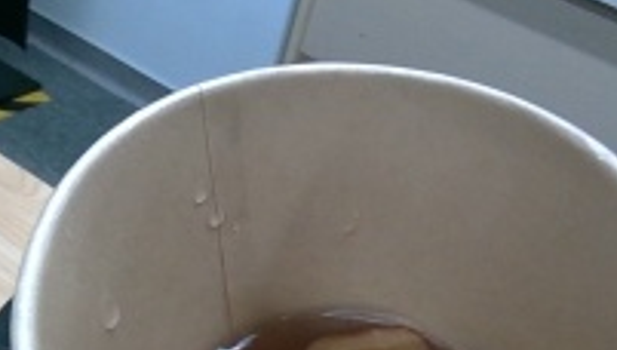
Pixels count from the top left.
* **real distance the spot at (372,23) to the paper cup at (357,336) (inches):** 53.8
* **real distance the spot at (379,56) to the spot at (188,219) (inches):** 55.2
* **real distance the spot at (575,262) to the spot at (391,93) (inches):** 1.4
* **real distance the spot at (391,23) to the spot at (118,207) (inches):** 54.6
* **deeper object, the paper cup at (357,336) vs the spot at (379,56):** spot at (379,56)
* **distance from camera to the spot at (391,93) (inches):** 4.1
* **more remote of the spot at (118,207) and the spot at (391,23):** spot at (391,23)
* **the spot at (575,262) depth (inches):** 3.6
